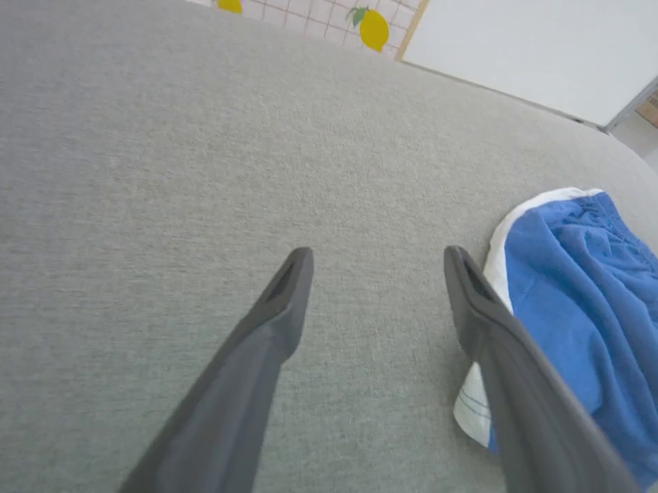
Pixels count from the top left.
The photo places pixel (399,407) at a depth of 158 mm.
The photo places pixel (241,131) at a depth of 215 mm.
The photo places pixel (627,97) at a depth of 1215 mm.
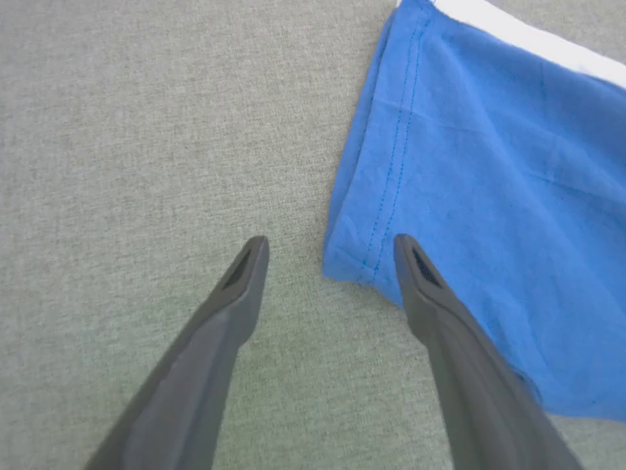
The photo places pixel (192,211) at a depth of 137 mm.
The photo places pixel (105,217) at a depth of 136 mm.
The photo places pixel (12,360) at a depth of 125 mm.
